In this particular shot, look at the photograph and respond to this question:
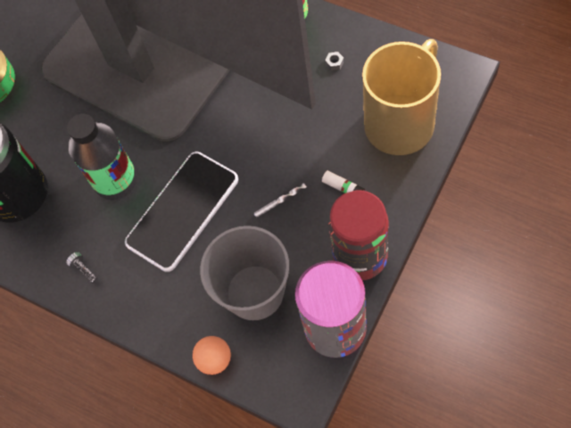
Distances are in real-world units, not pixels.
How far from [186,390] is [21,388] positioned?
0.35m

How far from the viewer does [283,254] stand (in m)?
0.87

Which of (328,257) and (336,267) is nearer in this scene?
(336,267)

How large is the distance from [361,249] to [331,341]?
0.318 ft

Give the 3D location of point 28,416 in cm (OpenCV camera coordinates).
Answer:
(-53.1, 41.9, 173.9)

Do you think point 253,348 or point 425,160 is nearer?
point 253,348

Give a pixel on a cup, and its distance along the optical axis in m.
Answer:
(246,271), 0.941 m

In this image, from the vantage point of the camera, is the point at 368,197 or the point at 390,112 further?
the point at 390,112

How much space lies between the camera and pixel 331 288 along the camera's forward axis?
0.80 m

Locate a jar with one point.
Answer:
(359, 233)

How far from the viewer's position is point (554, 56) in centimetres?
196.5

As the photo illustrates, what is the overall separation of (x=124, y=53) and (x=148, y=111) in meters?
0.08

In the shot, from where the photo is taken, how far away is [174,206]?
97.9cm

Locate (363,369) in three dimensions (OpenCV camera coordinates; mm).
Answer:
(158, 316, 1710)

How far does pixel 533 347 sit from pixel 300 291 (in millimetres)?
1035

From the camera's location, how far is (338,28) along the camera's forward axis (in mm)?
1067

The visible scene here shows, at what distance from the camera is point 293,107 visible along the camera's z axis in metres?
1.03

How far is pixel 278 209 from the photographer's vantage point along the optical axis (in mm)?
973

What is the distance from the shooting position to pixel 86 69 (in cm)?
106.8
